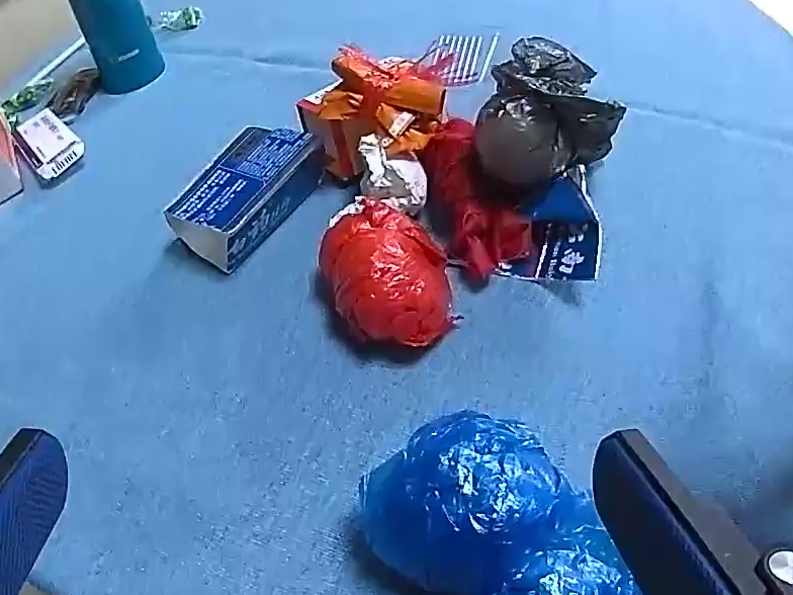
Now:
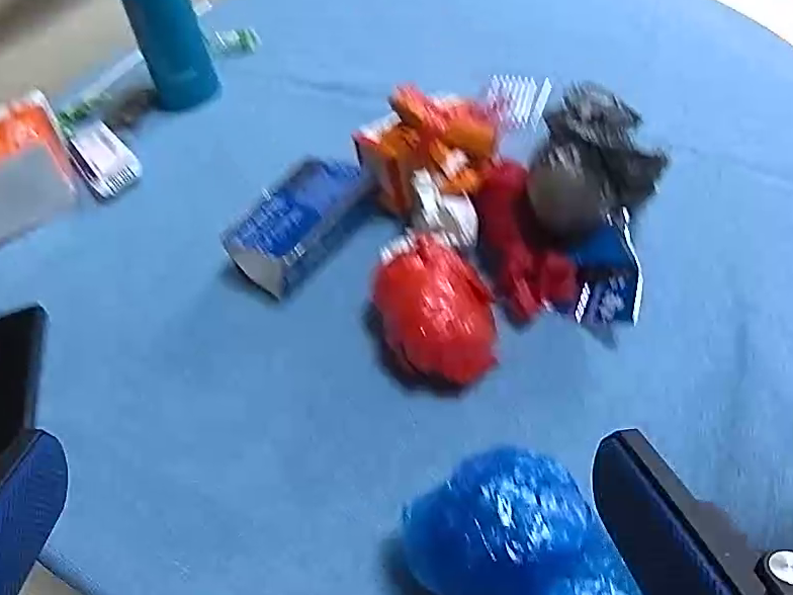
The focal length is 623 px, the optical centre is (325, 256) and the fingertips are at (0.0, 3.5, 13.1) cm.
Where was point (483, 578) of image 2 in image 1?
[448, 551]
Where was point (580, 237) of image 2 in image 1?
[534, 193]
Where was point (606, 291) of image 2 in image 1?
[565, 248]
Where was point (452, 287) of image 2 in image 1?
[403, 250]
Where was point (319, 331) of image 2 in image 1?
[267, 302]
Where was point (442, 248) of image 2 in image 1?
[391, 210]
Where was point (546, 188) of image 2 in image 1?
[496, 144]
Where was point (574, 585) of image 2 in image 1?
[546, 556]
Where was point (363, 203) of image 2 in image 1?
[308, 170]
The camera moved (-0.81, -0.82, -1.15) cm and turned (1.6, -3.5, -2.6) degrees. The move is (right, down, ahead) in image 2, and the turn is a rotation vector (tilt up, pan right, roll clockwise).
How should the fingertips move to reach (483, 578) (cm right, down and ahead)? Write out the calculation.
Match in image 1: (448, 551)
Lens distortion: too large to triangulate
Depth by eye ≈ 19.3 cm
Right of the camera ≈ 5.6 cm
Down from the camera ≈ 11.3 cm
Offset = (right, down, depth) − fingertips = (5.6, 11.3, 19.3) − (0.0, 3.5, 13.1) = (5.6, 7.8, 6.2) cm
Between the fingers? no
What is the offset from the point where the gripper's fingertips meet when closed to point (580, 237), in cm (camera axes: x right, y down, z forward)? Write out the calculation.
Match in image 1: (534, 193)
Lens distortion: small
Without the rotation = (534, 193) rotated by (-1.6, 3.5, 2.6) degrees = (579, 220)
Parallax in y = 220 − 237 = -17 px
Pixels from centre = 220 − 256 = -36 px
Depth = (focal length × move down − pixels from centre × move ahead) / parallax = (623 × (-0.82) − (-36) × (-1.15)) / (-17) = (-510.86 − 41.4) / (-17) = -552.26 / (-17) = 32.5 cm
Right of the camera ≈ 14.1 cm
Down from the camera ≈ -1.1 cm
Offset = (right, down, depth) − fingertips = (14.1, -1.1, 32.5) − (0.0, 3.5, 13.1) = (14.1, -4.6, 19.4) cm
Between the fingers? no
